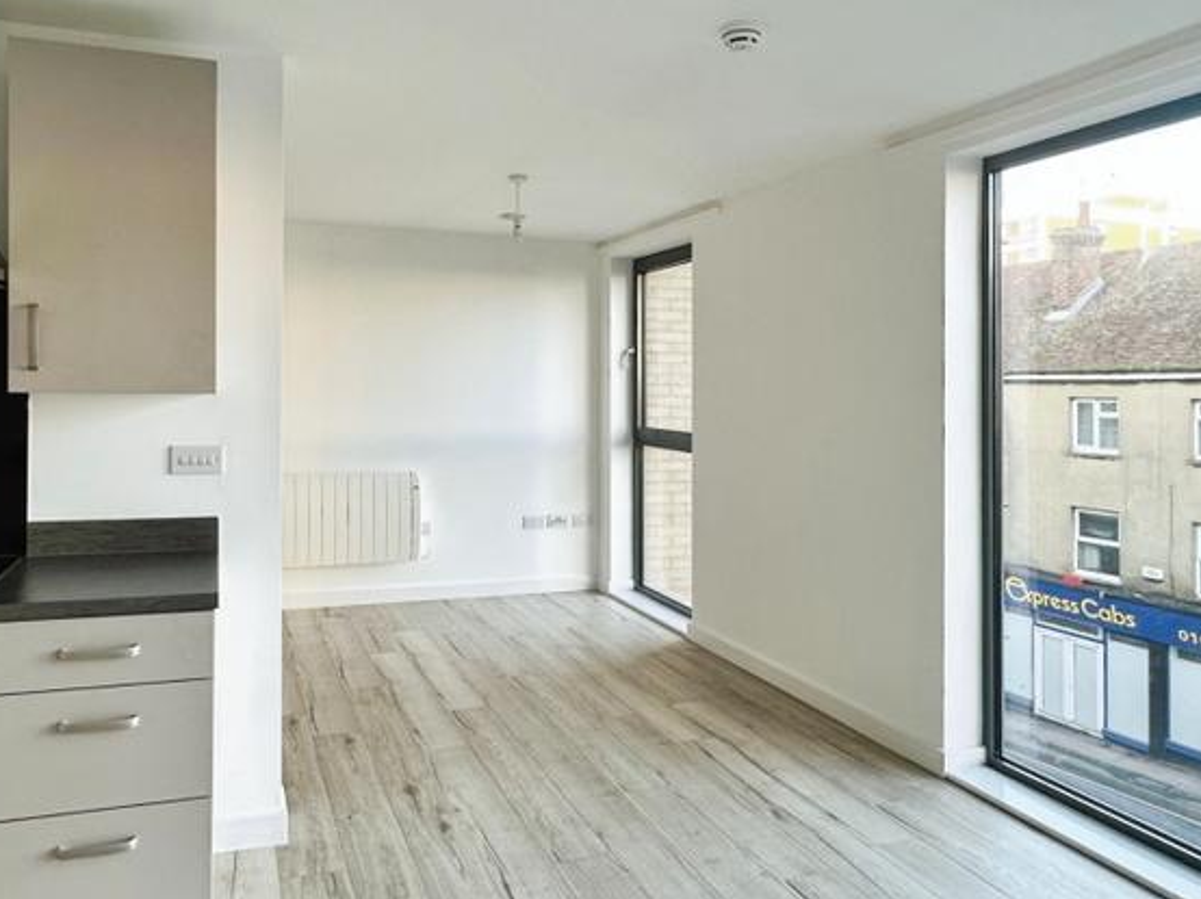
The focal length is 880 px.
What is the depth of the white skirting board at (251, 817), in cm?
277.5
